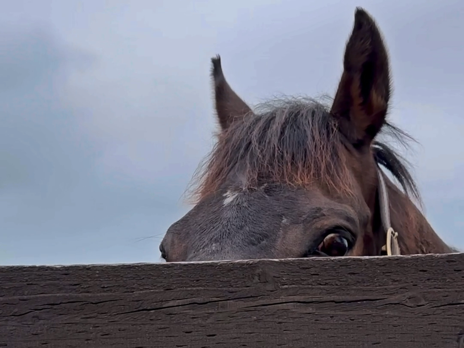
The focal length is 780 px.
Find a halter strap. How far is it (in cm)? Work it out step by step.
Position in the image: (386, 218)
Opposite edges: (377, 166), (393, 254)
Span in pixels = sqrt((393 - 377)**2 + (254 - 166)**2) = 89 px
True span ~ 13.0 cm
Distance = focal length * true span / span in pixels = 780 * 13.0 / 89 = 113.9 cm
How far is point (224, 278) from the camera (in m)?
0.697
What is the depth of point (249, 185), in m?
1.045
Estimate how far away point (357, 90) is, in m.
1.158
